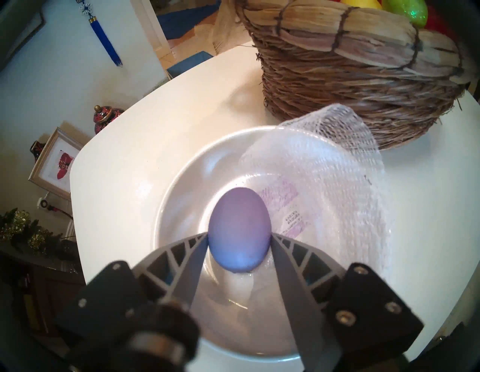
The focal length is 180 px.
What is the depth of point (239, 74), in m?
0.257
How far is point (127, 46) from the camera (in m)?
0.919
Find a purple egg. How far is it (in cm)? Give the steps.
Position in the image: (239, 225)
Endpoints: (239, 187), (239, 272)
Apparent size = 272 - 187 = 85 px
Real size ≈ 5.6 cm
Distance from the camera = focal length × real size / apparent size = 180 × 5.6 / 85 = 11.9 cm
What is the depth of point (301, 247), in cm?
9.8
